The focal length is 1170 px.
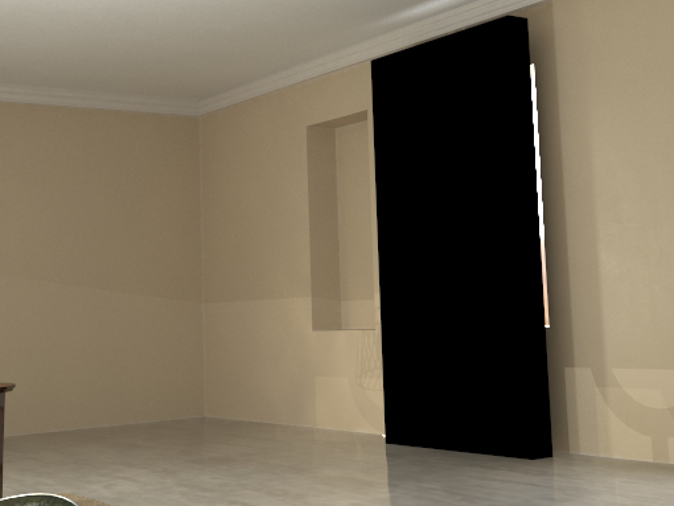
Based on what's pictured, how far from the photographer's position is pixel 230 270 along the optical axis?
854 cm

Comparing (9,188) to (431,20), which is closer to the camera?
(431,20)

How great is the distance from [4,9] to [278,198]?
2445 mm

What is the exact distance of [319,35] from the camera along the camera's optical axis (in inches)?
272

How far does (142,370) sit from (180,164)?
154cm

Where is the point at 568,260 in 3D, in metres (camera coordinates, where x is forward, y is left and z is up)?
(5.71, -1.14, -0.04)

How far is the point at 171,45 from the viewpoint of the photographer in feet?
23.2

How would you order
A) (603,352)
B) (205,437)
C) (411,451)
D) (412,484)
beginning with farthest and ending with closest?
1. (205,437)
2. (411,451)
3. (603,352)
4. (412,484)

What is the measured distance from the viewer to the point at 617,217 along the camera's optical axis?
5.44 m

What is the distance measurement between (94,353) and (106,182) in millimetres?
1205

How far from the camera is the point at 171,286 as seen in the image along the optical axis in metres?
8.74

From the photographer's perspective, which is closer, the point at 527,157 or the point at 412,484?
the point at 412,484

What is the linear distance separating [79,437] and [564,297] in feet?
11.5

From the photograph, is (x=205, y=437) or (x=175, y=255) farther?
(x=175, y=255)

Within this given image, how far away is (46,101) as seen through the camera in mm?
8258

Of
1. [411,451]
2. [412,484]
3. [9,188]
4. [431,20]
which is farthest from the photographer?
[9,188]

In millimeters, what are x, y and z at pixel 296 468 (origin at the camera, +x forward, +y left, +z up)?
(5684, 186, -1013)

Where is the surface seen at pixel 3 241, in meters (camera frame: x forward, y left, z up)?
(8.08, 2.25, 0.09)

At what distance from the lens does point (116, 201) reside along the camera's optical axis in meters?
8.54

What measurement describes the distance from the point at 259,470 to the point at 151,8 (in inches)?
97.1

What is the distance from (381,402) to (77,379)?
2429mm

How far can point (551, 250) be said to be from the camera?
580 cm

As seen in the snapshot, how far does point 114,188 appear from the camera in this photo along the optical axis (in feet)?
28.0
